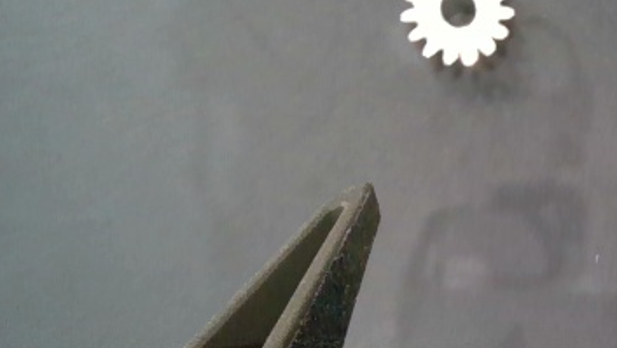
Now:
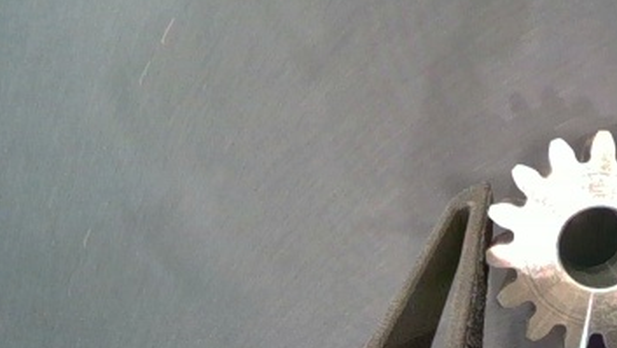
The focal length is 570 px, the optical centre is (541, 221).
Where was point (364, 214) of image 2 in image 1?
[384, 8]
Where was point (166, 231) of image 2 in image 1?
[258, 15]
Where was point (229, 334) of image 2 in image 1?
[296, 81]
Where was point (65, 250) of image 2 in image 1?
[191, 25]
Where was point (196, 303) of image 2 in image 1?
[276, 61]
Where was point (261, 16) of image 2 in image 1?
out of view
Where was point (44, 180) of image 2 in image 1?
out of view
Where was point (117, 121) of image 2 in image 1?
out of view
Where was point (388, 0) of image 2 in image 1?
out of view
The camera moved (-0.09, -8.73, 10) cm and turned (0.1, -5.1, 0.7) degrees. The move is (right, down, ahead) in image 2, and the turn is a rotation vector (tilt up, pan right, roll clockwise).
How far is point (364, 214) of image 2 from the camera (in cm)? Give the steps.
Same point in image 1: (384, 8)
Lens distortion: small
Without the rotation = (384, 8) rotated by (-0.1, 5.1, -0.7) degrees = (435, 15)
Disparity in y = 15 − 214 = -199 px
Pixels from centre = 15 − 221 = -206 px
Depth = (focal length × move down − pixels from centre × move ahead) / disparity = (570 × (-8.73) − (-206) × 10) / (-199) = (-4976.1 − (-2060)) / (-199) = -2916.1 / (-199) = 14.7 cm
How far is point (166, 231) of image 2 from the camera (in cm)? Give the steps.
Same point in image 1: (258, 15)
Lens distortion: small
Without the rotation = (258, 15) rotated by (-0.1, 5.1, -0.7) degrees = (317, 27)
Disparity in y = 27 − 231 = -204 px
Pixels from centre = 27 − 221 = -194 px
Depth = (focal length × move down − pixels from centre × move ahead) / disparity = (570 × (-8.73) − (-194) × 10) / (-204) = (-4976.1 − (-1940)) / (-204) = -3036.1 / (-204) = 14.9 cm
